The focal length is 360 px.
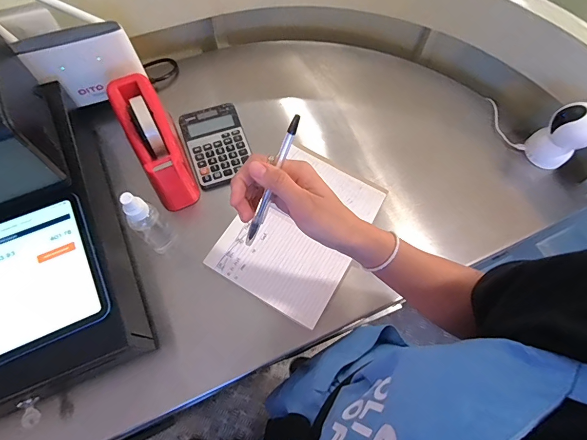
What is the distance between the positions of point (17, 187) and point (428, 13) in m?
0.729

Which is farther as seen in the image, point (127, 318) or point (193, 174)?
point (193, 174)

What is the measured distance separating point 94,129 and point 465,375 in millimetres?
686

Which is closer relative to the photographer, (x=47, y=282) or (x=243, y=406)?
(x=47, y=282)

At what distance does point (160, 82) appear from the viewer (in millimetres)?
690

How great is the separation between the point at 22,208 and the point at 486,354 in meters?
0.540

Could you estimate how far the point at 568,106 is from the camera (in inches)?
23.53

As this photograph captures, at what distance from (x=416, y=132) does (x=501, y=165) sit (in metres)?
0.182

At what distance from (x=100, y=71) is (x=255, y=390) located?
42.42 inches

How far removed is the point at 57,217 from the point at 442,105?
686mm

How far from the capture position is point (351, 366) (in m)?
0.470

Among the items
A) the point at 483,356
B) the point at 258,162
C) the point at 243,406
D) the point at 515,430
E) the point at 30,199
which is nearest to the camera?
the point at 515,430

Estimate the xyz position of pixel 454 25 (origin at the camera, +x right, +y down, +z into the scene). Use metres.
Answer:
(0.301, -0.366, 0.668)

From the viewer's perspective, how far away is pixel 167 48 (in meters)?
0.758

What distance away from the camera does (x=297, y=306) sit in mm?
541

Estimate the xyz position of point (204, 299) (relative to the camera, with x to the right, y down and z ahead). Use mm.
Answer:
(-197, 175, 789)

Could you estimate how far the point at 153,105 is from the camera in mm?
563

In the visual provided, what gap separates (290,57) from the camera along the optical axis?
2.407 feet

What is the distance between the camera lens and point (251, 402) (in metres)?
1.236

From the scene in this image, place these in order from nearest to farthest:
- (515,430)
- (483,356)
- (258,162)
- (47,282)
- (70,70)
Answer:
(515,430)
(483,356)
(258,162)
(70,70)
(47,282)

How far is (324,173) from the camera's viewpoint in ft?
2.050

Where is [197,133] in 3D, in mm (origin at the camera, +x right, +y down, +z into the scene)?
(-169, -153, 633)

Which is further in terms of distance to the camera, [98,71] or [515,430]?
[98,71]
